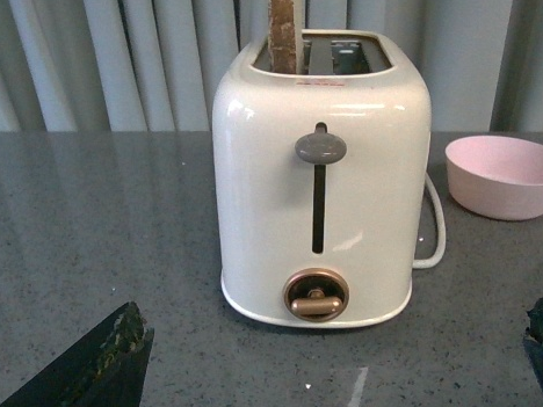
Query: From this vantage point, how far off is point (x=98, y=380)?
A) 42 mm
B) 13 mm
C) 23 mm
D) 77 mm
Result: D
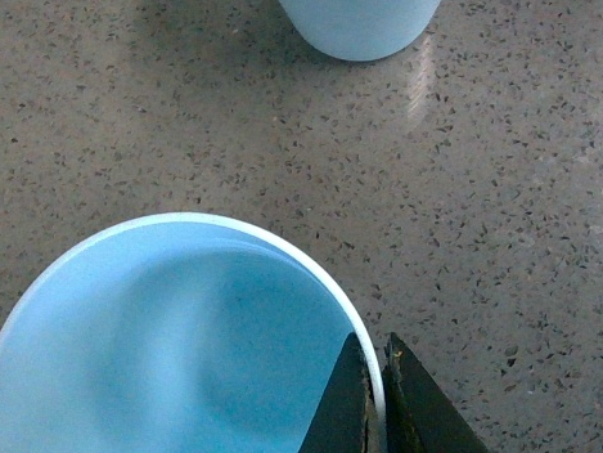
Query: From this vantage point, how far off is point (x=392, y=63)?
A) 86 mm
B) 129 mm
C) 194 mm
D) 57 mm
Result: C
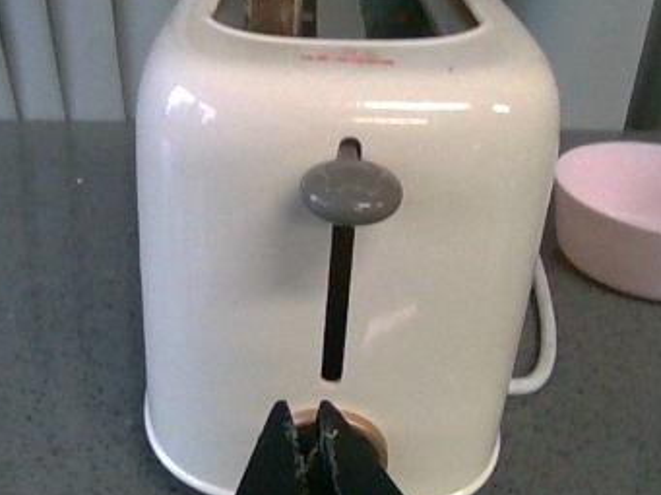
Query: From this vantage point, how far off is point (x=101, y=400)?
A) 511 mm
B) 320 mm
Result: B
